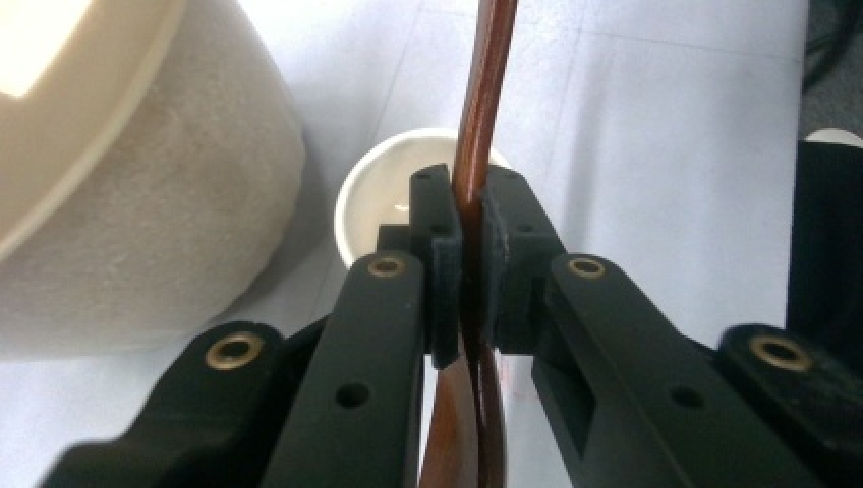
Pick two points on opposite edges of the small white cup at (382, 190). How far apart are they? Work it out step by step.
Real span ≈ 5.3 cm
Edges: (336, 237), (446, 128)
Span in the image = √((446 - 336)² + (237 - 128)²) = 155 px
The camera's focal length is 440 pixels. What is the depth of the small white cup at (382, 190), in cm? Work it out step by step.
Depth = focal length × real span / span in the image = 440 × 5.3 / 155 = 15.0 cm
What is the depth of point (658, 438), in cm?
4.5
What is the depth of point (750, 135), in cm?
20.8
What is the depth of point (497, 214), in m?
0.09
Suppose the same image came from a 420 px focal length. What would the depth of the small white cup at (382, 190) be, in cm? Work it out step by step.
Depth = focal length × real span / span in the image = 420 × 5.3 / 155 = 14.4 cm
